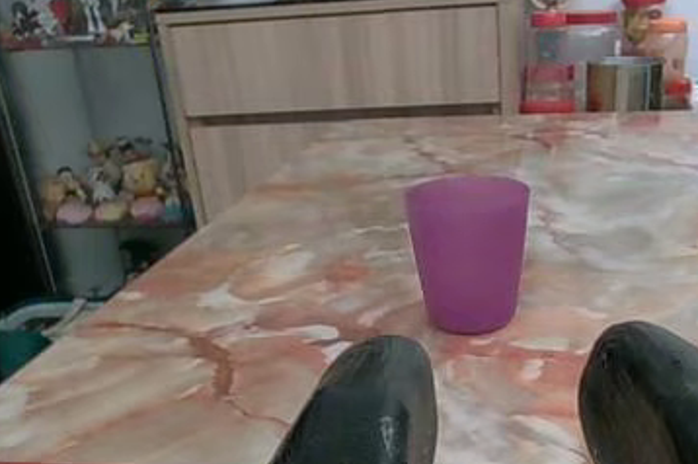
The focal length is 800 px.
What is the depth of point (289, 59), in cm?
117.7
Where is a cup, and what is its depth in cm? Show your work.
Pixel: (474, 281)
Edges: (416, 255), (523, 255)
Span in the image = 523 − 416 = 107 px
Actual span ≈ 5.8 cm
Distance = focal length × actual span / span in the image = 800 × 5.8 / 107 = 43.4 cm
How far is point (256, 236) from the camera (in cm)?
62.9
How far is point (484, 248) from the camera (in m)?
0.412
